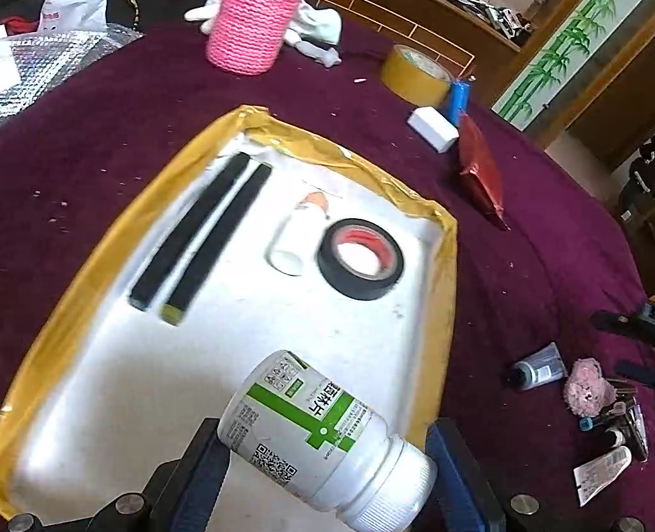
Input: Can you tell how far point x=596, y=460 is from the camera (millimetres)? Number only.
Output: 276
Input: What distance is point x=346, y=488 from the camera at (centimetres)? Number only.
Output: 8.4
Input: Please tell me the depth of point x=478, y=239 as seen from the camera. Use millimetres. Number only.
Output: 384
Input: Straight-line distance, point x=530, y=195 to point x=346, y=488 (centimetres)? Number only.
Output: 54.6
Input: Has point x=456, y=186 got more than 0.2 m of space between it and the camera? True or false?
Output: true
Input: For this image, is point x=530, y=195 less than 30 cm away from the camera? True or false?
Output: false
